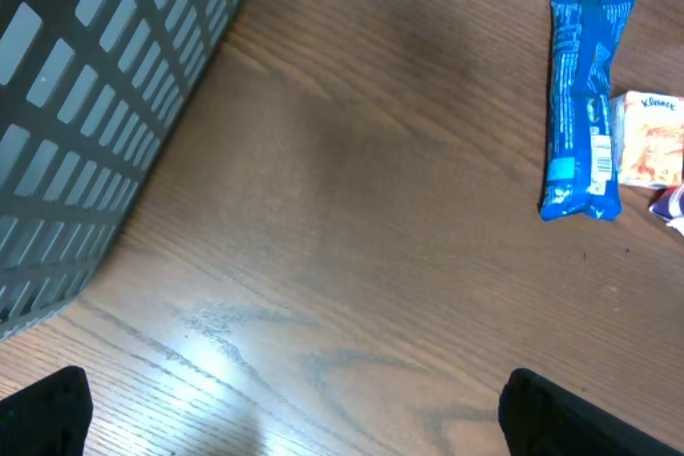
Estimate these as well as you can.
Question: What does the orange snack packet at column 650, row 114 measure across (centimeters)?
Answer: I'd put it at 5.3 centimeters.

